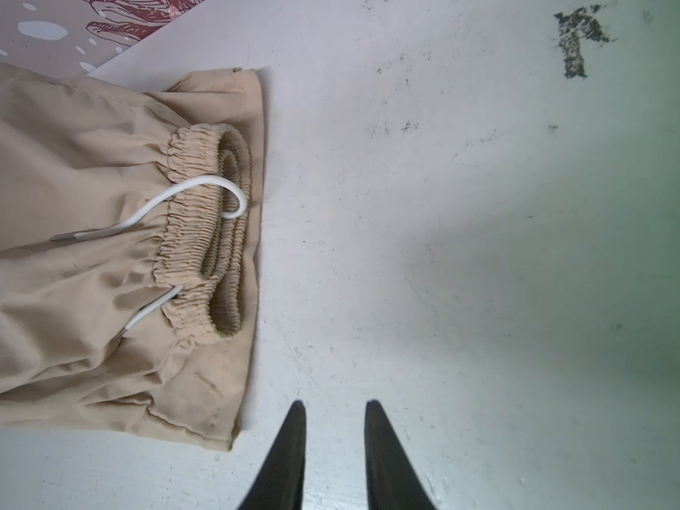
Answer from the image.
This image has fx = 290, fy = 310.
(1) Find the distance between the point at [582, 441] and the camera.
Solution: About 13.8 cm
(2) distance from camera to the beige shorts at [60, 221]?
Solution: About 22.4 cm
(3) Estimate how far from the lens the point at [3, 181] is.
Solution: About 21.5 cm
